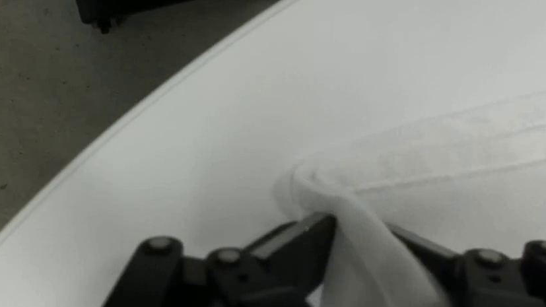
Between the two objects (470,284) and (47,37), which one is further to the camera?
(47,37)

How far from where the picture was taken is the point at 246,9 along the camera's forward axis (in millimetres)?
859

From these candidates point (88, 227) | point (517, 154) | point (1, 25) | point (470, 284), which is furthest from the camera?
point (1, 25)

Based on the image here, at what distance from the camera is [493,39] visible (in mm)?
170

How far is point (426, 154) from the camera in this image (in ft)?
0.56

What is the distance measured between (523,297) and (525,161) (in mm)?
85

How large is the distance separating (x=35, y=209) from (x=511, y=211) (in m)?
0.16

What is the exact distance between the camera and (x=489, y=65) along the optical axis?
17.1 cm

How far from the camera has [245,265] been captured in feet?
0.39

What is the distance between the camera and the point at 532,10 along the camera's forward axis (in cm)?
17.1

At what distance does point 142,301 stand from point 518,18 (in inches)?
5.94

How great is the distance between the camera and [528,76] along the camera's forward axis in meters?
0.17

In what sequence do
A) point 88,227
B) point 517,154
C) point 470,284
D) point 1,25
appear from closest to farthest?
point 470,284 < point 88,227 < point 517,154 < point 1,25

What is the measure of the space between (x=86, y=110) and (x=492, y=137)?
2.559ft

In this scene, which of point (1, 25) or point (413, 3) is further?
point (1, 25)

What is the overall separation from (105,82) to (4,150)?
0.22 meters

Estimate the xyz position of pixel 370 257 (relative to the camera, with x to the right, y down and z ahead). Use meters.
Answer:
(0.030, 0.032, 0.150)

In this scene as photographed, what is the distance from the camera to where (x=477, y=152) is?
173mm

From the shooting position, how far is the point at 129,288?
0.347 ft

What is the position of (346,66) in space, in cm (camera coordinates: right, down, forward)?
(2.4, -2.8, 16.2)

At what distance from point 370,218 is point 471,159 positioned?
47 mm

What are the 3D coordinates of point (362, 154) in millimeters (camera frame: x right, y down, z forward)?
(30, 0, 166)

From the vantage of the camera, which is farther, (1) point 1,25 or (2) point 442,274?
(1) point 1,25
